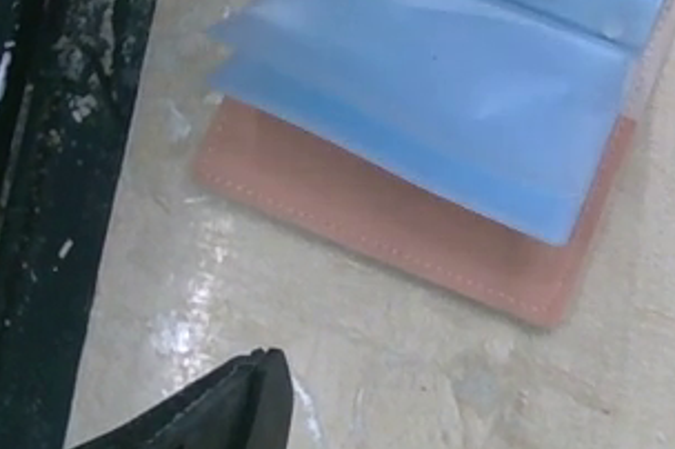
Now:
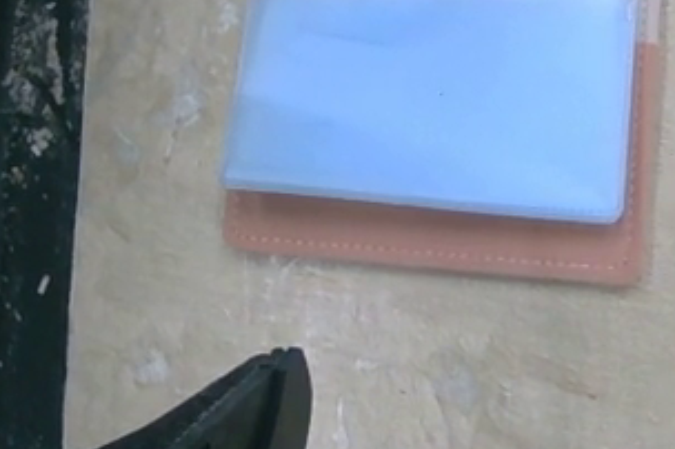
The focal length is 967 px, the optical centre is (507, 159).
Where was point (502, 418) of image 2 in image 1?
[517, 424]
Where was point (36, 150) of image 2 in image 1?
[77, 115]
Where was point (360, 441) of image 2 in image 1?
[376, 432]
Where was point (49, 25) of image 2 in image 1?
out of view
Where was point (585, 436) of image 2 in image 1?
out of view
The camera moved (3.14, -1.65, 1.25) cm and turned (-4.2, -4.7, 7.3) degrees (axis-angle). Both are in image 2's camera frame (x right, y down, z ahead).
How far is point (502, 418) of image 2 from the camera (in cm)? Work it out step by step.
Same point in image 1: (517, 424)
Lens distortion: small
With the camera's turn undone = (517, 424) rotated by (4.2, 4.7, -7.3) degrees = (624, 342)
Shift in x = 624 - 502 = 122 px
Pixels from centre = 624 - 507 = 117 px
Depth = (focal length * move right - pixels from centre * move ahead) / shift = (967 * 3.14 - 117 * 1.25) / 122 = (3036.38 - 146.25) / 122 = 2890.13 / 122 = 23.7 cm
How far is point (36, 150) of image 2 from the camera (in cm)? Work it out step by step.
Same point in image 1: (77, 115)
Lens distortion: small
With the camera's turn undone = (77, 115) rotated by (4.2, 4.7, -7.3) degrees = (161, 95)
Shift in x = 161 - 36 = 125 px
Pixels from centre = 161 - 507 = -346 px
Depth = (focal length * move right - pixels from centre * move ahead) / shift = (967 * 3.14 - (-346) * 1.25) / 125 = (3036.38 - (-432.5)) / 125 = 3468.88 / 125 = 27.8 cm
